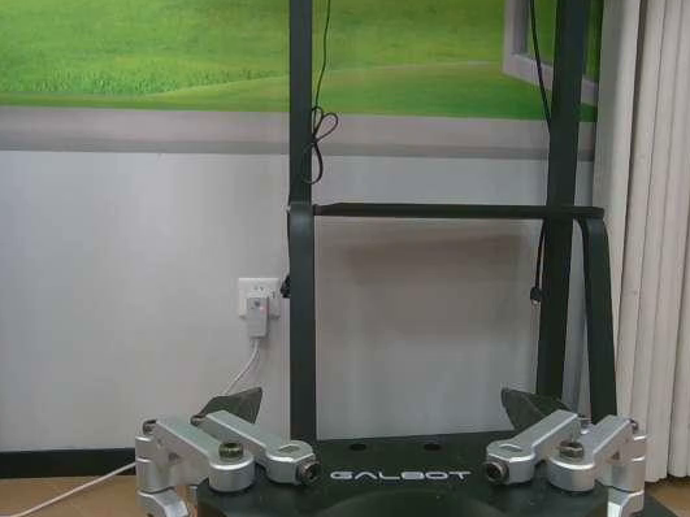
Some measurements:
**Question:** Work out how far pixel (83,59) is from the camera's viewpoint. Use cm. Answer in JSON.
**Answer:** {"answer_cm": 102.0}

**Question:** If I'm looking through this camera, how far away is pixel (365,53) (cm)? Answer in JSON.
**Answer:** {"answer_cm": 106.1}

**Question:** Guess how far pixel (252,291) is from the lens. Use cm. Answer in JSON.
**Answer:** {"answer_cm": 107.7}

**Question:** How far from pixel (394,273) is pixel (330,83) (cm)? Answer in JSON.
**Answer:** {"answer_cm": 41.8}

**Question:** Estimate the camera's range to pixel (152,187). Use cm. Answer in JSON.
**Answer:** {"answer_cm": 105.2}

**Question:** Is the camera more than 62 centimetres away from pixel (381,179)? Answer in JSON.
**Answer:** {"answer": true}

